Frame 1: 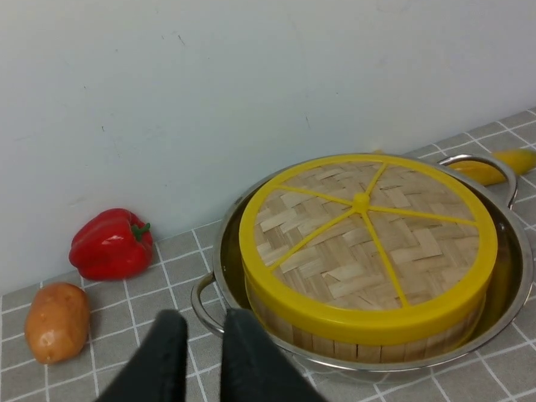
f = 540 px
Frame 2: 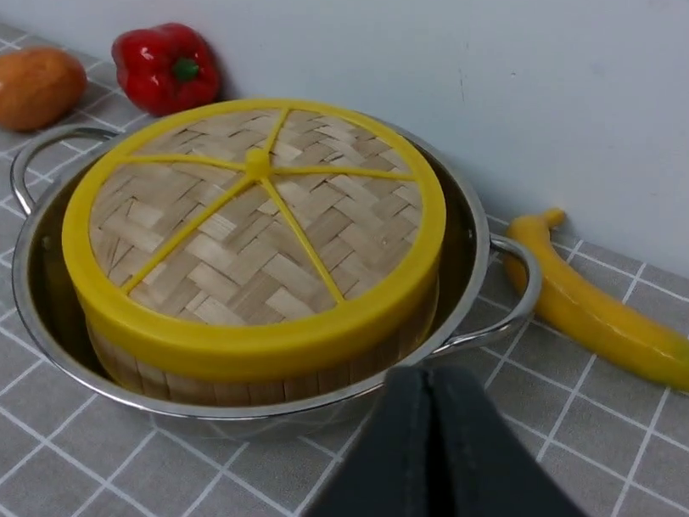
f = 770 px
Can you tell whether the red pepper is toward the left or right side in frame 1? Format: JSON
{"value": "left"}
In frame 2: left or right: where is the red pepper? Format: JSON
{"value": "left"}
